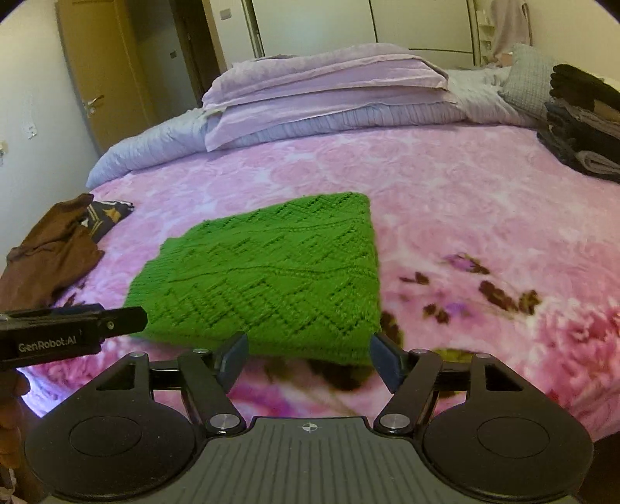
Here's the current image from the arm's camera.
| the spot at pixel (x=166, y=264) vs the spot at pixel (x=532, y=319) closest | The spot at pixel (x=532, y=319). |
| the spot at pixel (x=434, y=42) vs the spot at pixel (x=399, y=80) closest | The spot at pixel (x=399, y=80). |
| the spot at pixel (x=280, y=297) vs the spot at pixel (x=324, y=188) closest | The spot at pixel (x=280, y=297). |
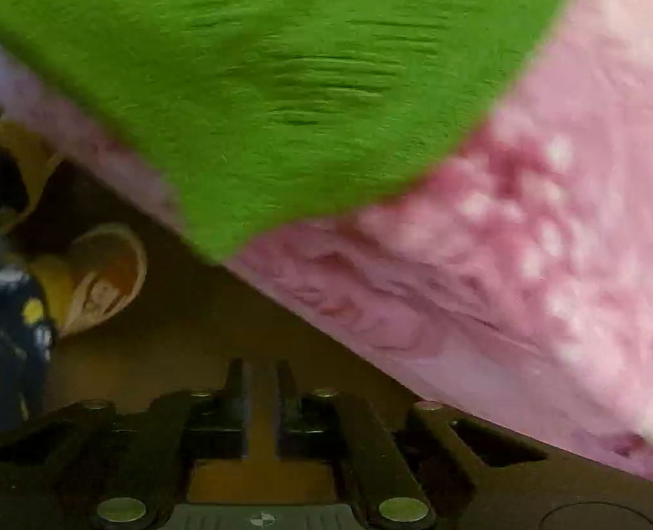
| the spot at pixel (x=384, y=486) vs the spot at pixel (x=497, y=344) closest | The spot at pixel (x=384, y=486). |
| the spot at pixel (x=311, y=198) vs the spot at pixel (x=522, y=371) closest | The spot at pixel (x=311, y=198). |
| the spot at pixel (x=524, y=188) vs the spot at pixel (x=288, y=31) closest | The spot at pixel (x=288, y=31). |
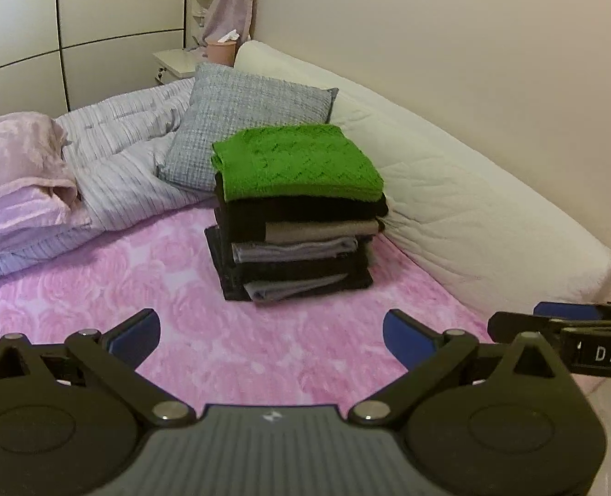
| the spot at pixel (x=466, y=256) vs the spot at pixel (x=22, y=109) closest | The spot at pixel (x=466, y=256). |
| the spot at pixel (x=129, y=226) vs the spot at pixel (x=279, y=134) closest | The spot at pixel (x=279, y=134). |
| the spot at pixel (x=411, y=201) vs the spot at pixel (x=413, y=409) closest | The spot at pixel (x=413, y=409). |
